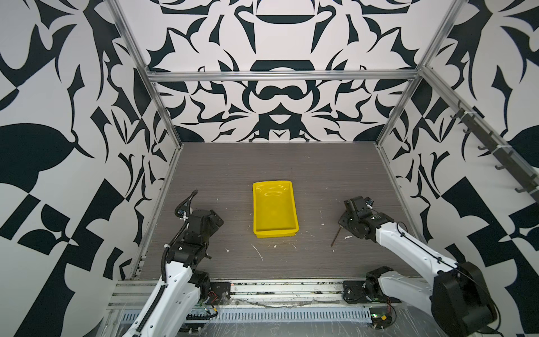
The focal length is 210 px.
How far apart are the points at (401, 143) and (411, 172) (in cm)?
16.8
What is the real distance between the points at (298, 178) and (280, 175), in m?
0.095
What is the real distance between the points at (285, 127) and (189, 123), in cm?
53.2
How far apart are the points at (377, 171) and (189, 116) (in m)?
1.053
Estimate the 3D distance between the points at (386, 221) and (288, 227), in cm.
40.9
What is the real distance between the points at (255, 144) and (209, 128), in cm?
28.2
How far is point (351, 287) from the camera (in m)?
0.758
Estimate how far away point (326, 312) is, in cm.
71.9
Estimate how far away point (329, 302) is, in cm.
73.7
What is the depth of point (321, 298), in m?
0.746
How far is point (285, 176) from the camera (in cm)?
109.6
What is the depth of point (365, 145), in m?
1.236
